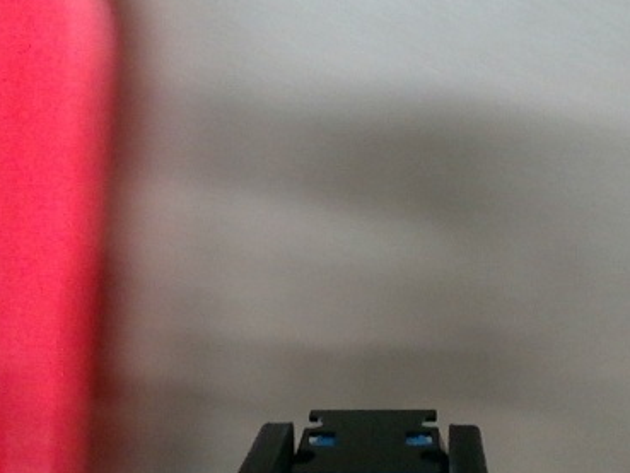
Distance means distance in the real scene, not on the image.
Any idea how far the spot at (x=255, y=306) is from the spot at (x=103, y=110)? No need to be exact.

~0.08 m

How far does the spot at (x=89, y=279) lie from the point of view of this shot? No need to be exact.

~0.23 m

What distance is the spot at (x=316, y=315) from the camera at? No need to be exact.

~0.23 m

Could you check if the spot at (x=103, y=110) is closer to the camera than 0.1 m? Answer yes or no.

no

